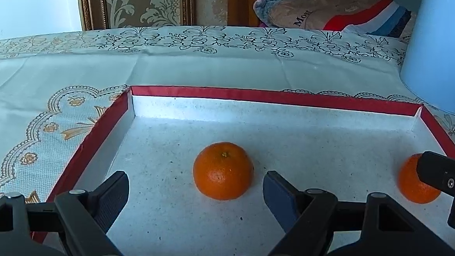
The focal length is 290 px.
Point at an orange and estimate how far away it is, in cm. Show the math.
Position in the image: (222, 167)
Edge pixels: (193, 170), (253, 170)
Apparent span = 253 - 193 = 60 px
True span ≈ 4.2 cm
Depth = focal length · true span / apparent span = 290 · 4.2 / 60 = 20.3 cm
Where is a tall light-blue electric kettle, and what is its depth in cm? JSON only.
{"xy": [437, 76], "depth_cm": 30.2}
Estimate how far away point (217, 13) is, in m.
1.189
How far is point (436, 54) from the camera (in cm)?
29.9
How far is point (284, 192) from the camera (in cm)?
11.3
